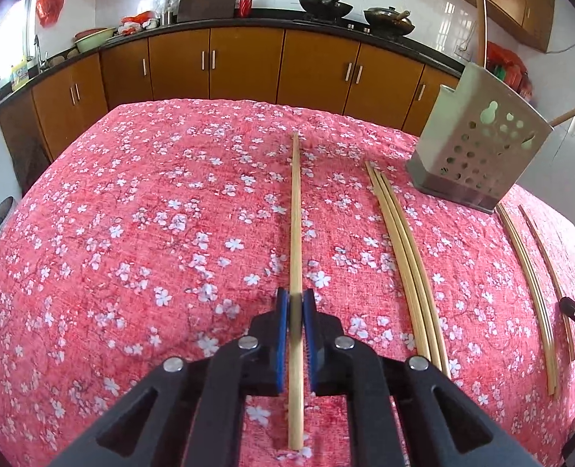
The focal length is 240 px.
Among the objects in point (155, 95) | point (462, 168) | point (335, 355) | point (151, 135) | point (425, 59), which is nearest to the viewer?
point (335, 355)

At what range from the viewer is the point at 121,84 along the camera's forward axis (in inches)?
39.59

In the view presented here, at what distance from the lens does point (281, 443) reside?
0.079 meters

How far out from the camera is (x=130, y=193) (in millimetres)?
166

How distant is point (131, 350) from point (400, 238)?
189 mm

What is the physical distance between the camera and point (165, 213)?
0.515ft

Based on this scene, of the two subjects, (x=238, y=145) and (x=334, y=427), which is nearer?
(x=334, y=427)

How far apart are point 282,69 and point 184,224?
3.971 feet

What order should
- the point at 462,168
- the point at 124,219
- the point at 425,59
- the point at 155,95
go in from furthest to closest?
1. the point at 155,95
2. the point at 425,59
3. the point at 462,168
4. the point at 124,219

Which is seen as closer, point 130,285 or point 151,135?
point 130,285

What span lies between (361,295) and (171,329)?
0.358 ft

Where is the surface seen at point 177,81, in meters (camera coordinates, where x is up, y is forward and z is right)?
(0.853, 1.050, -0.623)

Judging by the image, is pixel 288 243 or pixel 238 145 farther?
pixel 238 145

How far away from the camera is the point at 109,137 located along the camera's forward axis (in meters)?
0.223

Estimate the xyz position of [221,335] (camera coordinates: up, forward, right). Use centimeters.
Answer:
(-5.1, 11.1, -3.3)

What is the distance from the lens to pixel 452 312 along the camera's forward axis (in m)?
0.132

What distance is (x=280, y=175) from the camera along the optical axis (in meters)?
0.198

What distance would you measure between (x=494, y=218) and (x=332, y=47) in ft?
3.748

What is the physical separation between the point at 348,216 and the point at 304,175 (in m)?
0.055

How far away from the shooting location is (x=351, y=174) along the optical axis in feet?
0.701

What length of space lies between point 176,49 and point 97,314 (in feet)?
4.535

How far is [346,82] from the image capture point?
1.062 metres

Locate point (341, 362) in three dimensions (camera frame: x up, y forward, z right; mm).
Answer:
(-40, 66, 17)
